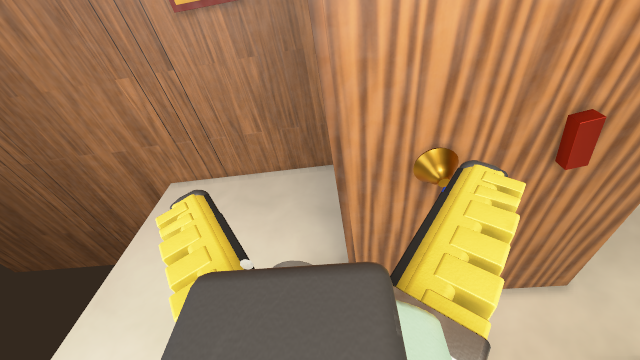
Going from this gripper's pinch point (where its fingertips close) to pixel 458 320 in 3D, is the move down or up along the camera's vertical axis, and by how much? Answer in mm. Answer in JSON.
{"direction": "down", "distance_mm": 26}

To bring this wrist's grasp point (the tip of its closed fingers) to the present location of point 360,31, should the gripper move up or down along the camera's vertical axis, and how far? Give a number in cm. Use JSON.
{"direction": "up", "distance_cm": 29.4}

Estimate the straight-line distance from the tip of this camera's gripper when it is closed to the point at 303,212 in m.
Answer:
1.55

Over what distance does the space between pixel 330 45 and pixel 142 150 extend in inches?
76.54

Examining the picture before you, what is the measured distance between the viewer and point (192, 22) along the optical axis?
139.5 cm

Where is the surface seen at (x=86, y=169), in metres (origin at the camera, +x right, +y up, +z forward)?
(-1.836, 0.083, 2.068)

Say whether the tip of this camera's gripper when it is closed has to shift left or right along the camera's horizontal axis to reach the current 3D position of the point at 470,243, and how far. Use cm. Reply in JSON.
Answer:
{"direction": "right", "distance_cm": 4.1}

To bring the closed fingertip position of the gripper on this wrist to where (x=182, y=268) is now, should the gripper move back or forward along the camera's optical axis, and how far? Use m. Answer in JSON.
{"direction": "back", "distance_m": 0.039}

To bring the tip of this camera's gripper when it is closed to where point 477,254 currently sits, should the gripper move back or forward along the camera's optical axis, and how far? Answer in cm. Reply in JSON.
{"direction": "back", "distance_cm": 5.2}

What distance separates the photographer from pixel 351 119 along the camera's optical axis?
0.63 meters

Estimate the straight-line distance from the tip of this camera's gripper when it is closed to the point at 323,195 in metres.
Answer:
1.62

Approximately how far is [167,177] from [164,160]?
174 millimetres

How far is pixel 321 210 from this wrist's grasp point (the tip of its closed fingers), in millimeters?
1530

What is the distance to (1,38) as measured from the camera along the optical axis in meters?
1.46

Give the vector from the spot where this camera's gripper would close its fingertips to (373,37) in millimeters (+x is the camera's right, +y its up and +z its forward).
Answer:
(99, 286, 381)

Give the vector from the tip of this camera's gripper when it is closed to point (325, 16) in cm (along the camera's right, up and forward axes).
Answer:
(0.5, 31.4, 36.0)

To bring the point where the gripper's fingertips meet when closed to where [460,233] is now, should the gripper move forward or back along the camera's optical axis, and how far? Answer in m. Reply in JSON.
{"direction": "back", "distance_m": 0.046}

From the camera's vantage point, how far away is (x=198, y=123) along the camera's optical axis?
178.5 centimetres

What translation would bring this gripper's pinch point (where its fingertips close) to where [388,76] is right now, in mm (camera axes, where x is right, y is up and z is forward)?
(141, 229, 429)

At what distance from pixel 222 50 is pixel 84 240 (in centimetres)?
258.1
